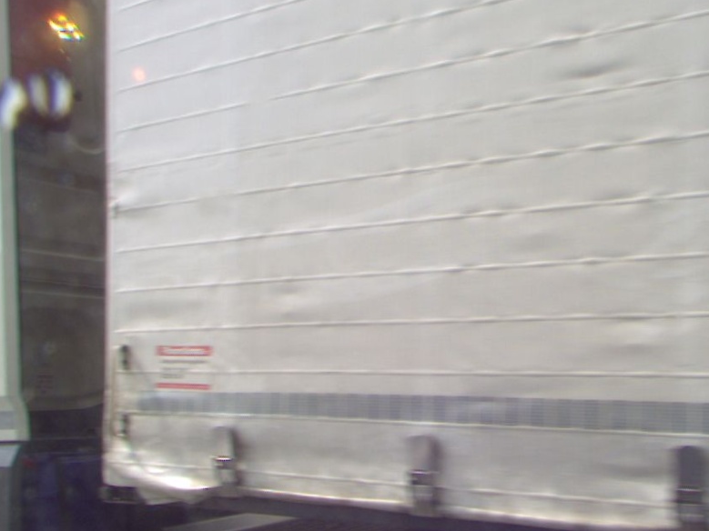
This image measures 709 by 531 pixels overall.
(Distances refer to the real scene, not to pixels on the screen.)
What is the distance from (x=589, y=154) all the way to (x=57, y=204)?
1546mm

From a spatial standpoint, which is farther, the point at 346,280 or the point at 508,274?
the point at 346,280

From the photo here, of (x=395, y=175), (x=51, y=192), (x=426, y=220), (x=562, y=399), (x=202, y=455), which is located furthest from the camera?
(x=51, y=192)

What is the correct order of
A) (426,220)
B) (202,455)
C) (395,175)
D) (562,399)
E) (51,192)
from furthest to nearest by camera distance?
(51,192), (202,455), (395,175), (426,220), (562,399)

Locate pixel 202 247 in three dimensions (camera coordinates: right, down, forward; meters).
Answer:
(-0.36, -0.04, 2.21)

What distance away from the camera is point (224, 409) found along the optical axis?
202 centimetres

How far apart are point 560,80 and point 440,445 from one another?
66 centimetres

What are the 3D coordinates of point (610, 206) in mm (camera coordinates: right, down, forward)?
(438, -96, 1521)

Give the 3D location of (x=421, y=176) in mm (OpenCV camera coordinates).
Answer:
(138, -170, 1838)

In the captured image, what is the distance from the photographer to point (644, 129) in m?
1.49

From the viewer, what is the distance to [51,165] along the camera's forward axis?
2.55 m

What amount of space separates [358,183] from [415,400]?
49 cm

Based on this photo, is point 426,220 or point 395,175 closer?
point 426,220

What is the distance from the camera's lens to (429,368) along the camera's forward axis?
1.69 meters

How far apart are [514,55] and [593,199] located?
299 mm

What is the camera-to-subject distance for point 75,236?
2803 millimetres

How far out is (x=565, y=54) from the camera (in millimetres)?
1583

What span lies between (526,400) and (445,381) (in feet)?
0.56

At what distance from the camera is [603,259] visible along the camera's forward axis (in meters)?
1.47

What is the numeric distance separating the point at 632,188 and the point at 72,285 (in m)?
1.63

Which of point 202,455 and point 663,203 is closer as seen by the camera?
point 663,203

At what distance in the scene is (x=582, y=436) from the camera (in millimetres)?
1471

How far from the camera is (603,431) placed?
1463mm
